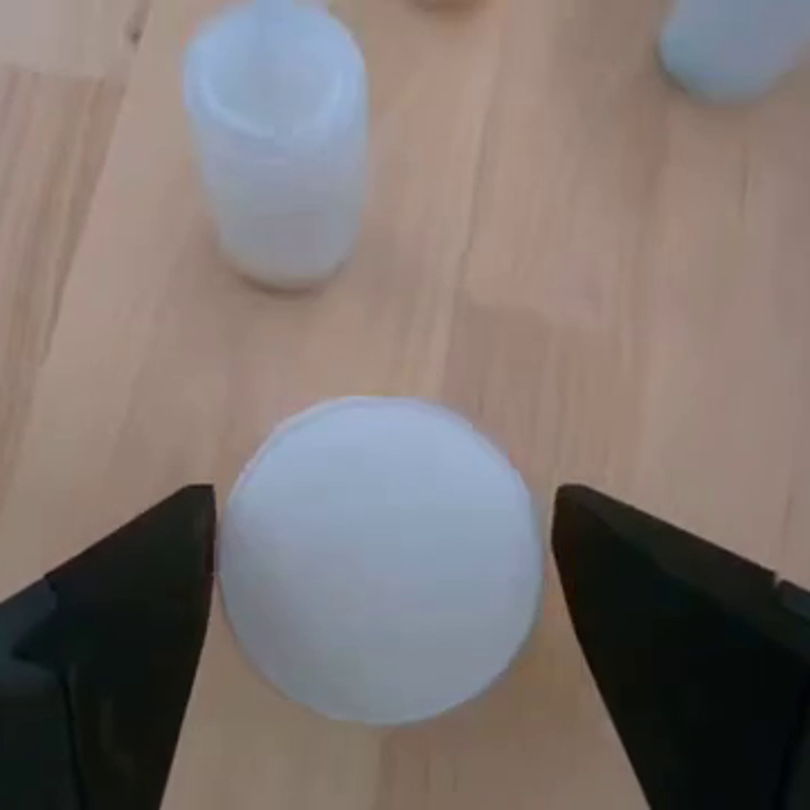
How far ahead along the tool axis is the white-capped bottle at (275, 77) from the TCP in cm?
3.3 cm.
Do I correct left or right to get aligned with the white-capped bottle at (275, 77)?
Left.
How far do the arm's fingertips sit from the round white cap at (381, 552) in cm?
1.4 cm.
